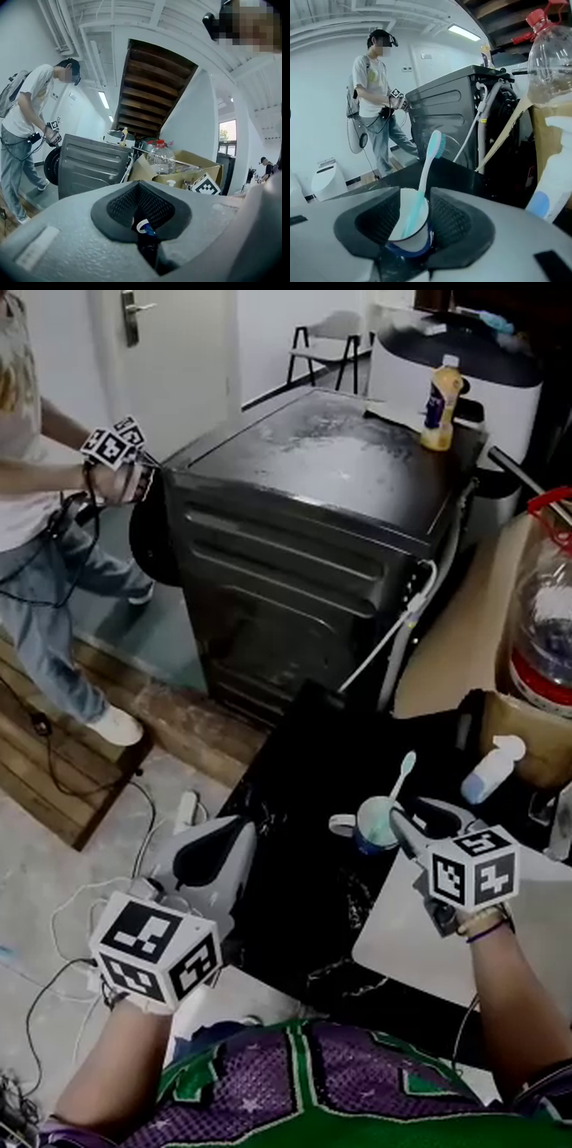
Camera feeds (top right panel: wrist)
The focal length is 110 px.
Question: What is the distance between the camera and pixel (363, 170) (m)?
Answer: 1.783 meters.

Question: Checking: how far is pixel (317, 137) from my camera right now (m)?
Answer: 1.230 meters.

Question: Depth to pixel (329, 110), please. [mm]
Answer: 1284 millimeters.

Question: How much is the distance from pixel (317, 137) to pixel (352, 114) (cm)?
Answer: 118.4 centimeters.

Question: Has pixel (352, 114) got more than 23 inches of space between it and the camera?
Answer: Yes.

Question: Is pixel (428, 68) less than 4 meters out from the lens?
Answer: Yes.

